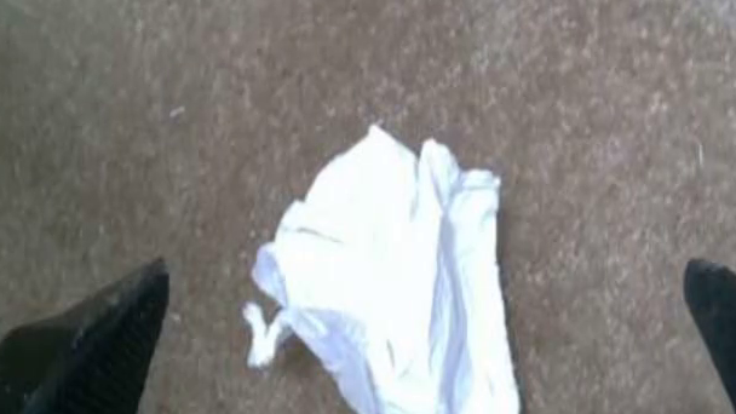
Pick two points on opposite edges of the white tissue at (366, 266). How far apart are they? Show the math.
Real size ≈ 8.6 cm
Opposite edges: (283, 217), (509, 351)
Size in pixels = √((509 - 283)² + (351 - 217)²) = 263 px
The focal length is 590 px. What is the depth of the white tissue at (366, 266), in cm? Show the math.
Depth = focal length · real size / size in pixels = 590 · 8.6 / 263 = 19.3 cm
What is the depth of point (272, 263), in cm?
20.8
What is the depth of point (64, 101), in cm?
23.6
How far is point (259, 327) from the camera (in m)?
0.21
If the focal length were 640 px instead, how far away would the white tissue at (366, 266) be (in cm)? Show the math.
Depth = focal length · real size / size in pixels = 640 · 8.6 / 263 = 20.9 cm
